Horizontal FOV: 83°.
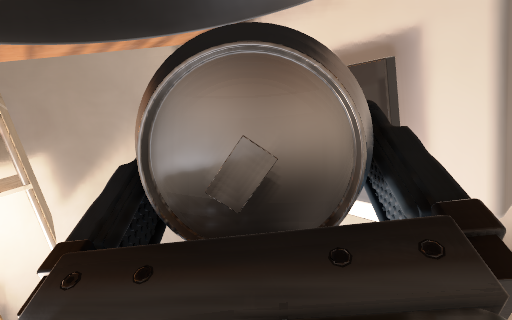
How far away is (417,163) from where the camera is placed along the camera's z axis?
93 millimetres

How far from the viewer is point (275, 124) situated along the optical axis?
9.2 centimetres

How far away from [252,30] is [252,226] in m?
0.066

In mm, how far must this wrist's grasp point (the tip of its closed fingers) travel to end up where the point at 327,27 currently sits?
249

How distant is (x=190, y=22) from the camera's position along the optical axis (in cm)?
22.1

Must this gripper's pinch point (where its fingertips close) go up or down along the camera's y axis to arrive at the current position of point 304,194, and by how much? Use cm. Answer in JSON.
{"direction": "down", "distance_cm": 2.3}

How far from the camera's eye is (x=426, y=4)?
0.256 meters

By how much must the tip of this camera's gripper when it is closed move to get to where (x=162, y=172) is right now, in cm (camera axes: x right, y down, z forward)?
(-3.5, 1.5, -5.5)

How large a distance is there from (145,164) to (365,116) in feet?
0.249

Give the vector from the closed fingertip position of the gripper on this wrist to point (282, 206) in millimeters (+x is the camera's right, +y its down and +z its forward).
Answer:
(6, 27, -53)

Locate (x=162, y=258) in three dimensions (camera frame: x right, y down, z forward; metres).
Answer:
(-0.022, 0.023, 0.067)

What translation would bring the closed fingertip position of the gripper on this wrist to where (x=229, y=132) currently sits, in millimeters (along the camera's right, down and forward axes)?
(-11, 2, -60)

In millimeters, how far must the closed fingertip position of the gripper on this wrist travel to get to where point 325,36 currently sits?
249

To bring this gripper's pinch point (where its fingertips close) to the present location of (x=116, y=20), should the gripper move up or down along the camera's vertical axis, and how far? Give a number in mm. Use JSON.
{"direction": "up", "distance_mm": 86}

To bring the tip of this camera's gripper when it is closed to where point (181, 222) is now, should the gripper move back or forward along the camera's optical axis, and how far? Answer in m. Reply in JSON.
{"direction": "back", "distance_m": 0.050}

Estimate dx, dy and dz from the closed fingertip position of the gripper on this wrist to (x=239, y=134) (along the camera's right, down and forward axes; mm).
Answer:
(-8, 3, -60)

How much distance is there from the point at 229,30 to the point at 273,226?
0.068 m

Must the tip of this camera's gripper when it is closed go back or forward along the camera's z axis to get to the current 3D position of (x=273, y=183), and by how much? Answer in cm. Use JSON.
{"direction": "back", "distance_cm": 5.6}

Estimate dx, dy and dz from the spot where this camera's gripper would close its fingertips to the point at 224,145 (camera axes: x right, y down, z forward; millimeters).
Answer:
(-13, 6, -58)

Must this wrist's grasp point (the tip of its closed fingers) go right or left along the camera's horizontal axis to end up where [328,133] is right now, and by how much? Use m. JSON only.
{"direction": "right", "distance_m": 0.021}
